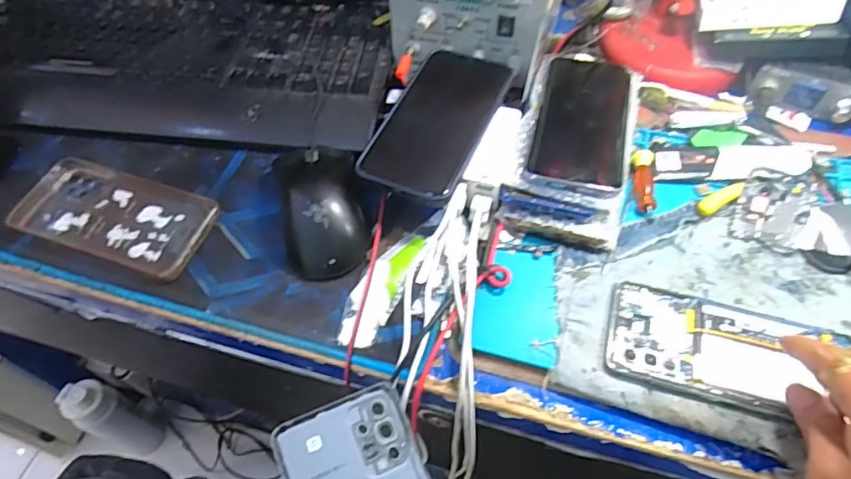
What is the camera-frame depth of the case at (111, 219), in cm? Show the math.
Edge pixels: (33, 187), (201, 245)
Physical size across the view ≈ 14.8 cm
Size in pixels = √((201 − 33)² + (245 − 187)²) = 178 px
Focal length ≈ 530 px
Distance from the camera = focal length × physical size ÷ size in pixels = 530 × 14.8 ÷ 178 = 44.1 cm
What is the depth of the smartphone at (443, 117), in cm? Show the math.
Edge pixels: (470, 56), (397, 191)
Physical size across the view ≈ 12.6 cm
Size in pixels = √((470 − 397)² + (191 − 56)²) = 153 px
Distance from the camera = focal length × physical size ÷ size in pixels = 530 × 12.6 ÷ 153 = 43.6 cm
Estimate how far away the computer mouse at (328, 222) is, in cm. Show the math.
Edge pixels: (313, 148), (335, 278)
Physical size across the view ≈ 10.5 cm
Size in pixels = √((335 − 313)² + (278 − 148)²) = 132 px
Distance from the camera = focal length × physical size ÷ size in pixels = 530 × 10.5 ÷ 132 = 42.2 cm
